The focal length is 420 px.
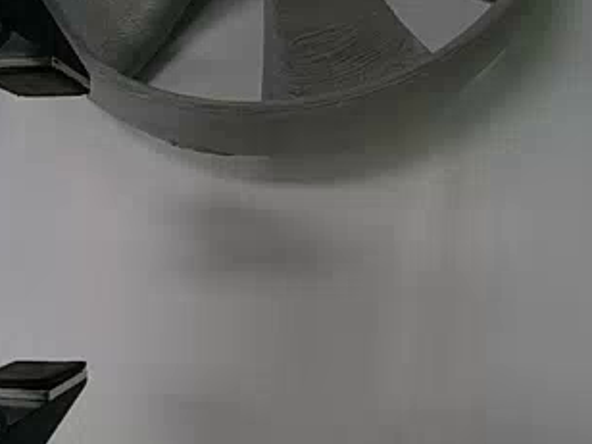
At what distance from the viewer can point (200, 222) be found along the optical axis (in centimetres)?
21.5

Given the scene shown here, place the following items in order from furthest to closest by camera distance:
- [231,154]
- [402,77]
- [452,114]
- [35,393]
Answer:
1. [452,114]
2. [231,154]
3. [402,77]
4. [35,393]

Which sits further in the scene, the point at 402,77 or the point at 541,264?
the point at 541,264

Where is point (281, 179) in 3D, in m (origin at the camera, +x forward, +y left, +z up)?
(0.217, 0.008, 0.022)

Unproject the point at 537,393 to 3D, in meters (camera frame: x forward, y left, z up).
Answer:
(0.188, -0.108, -0.077)

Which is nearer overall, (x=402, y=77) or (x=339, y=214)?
(x=402, y=77)

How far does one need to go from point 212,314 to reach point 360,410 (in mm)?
83

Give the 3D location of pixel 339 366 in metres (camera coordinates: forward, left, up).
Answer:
(0.195, -0.020, -0.068)

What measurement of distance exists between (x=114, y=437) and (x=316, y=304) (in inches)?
4.59

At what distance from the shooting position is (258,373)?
0.645 feet

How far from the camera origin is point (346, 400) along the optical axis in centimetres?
19.2

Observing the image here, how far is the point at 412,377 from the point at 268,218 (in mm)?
103

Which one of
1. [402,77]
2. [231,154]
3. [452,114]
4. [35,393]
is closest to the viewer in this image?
[35,393]

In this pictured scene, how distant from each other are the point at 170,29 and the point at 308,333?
0.599 feet

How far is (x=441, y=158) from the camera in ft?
0.706

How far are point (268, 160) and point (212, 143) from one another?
38 mm

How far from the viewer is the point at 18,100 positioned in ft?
0.779

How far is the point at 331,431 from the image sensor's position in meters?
0.189

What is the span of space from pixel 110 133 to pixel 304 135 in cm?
11.6

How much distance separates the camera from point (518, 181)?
8.28 inches

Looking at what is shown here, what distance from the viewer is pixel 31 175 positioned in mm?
227

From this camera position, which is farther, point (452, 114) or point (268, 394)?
point (452, 114)

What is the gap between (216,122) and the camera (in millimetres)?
179
